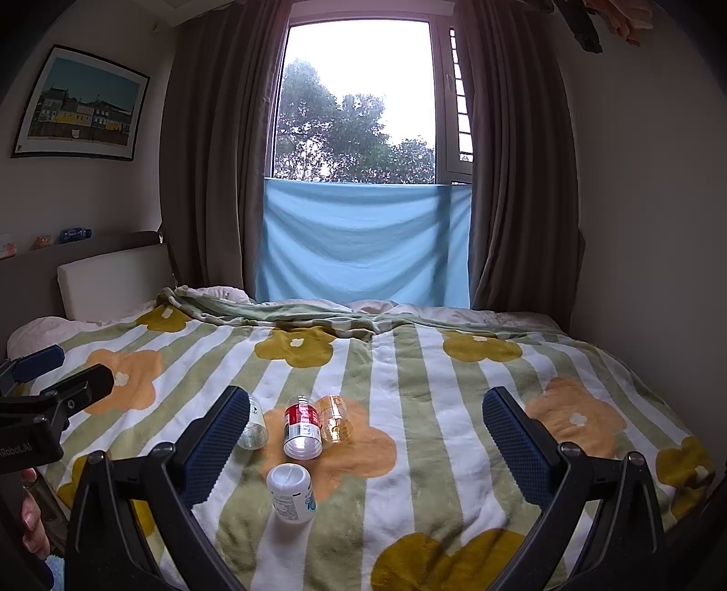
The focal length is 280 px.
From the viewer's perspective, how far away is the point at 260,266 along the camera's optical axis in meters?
1.373

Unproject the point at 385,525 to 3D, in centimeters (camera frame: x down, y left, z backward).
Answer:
(28.9, -3.0, -29.5)

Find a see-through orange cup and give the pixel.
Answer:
(335, 418)

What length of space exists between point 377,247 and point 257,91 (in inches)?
39.62

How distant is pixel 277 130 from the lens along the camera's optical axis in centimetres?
120.9

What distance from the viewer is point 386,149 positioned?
1.241m

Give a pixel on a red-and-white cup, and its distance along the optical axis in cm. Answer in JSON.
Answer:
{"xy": [302, 428], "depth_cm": 43.5}

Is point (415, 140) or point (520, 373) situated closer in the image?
point (520, 373)

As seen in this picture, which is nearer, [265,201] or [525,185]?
[525,185]

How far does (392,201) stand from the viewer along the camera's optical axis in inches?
50.33

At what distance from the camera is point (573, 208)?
97.9cm

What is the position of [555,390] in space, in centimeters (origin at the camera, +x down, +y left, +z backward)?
(19.7, -47.6, -54.9)

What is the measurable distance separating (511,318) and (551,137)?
91.9 cm

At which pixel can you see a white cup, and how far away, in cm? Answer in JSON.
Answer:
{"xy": [291, 498], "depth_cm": 28.9}

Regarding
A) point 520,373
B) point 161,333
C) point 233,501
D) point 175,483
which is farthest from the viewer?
point 161,333

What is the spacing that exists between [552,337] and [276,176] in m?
1.476

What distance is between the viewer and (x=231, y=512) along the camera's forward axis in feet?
0.966

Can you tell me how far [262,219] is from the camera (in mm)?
1245

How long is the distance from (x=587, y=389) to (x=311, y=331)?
83.4 centimetres

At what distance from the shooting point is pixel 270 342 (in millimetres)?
830
